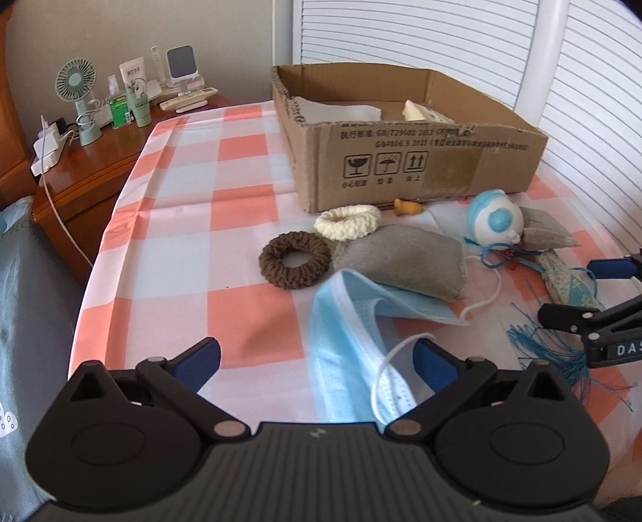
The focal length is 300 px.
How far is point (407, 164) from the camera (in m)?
0.211
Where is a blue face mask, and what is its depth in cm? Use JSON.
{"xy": [346, 307], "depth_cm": 14.1}
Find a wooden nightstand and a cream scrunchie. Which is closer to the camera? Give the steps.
Wooden nightstand: pixel (85, 184), depth: about 38.8 cm
Cream scrunchie: pixel (344, 223), depth: about 20.2 cm
Compare the depths: 20.2 < 38.8
Closer to the camera: cream scrunchie
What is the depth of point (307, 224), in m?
0.228
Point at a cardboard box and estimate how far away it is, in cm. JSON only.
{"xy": [355, 162], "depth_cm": 20.0}
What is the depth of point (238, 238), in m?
0.218
